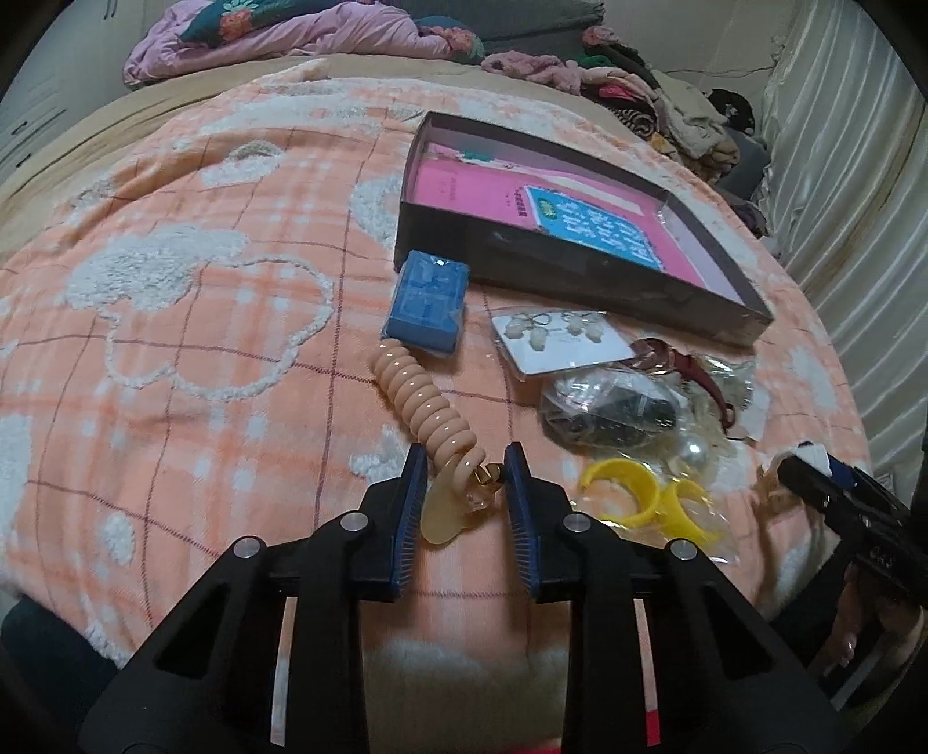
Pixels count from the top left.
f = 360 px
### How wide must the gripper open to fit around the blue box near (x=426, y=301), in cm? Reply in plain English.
Width-wise, the blue box near (x=426, y=301) comes in at 3.0 centimetres.

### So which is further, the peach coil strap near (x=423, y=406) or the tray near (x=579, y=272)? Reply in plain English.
Of the pair the peach coil strap near (x=423, y=406) and the tray near (x=579, y=272), the one farther out is the tray.

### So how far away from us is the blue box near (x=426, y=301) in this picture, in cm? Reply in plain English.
The range from the camera to the blue box near (x=426, y=301) is 14.6 centimetres.

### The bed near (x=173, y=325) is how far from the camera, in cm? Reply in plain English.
In this image, the depth of the bed near (x=173, y=325) is roughly 12.8 centimetres.

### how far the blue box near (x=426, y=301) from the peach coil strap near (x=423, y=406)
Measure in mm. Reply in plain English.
In the real scene, the blue box near (x=426, y=301) and the peach coil strap near (x=423, y=406) are separated by 46 millimetres, point to point.

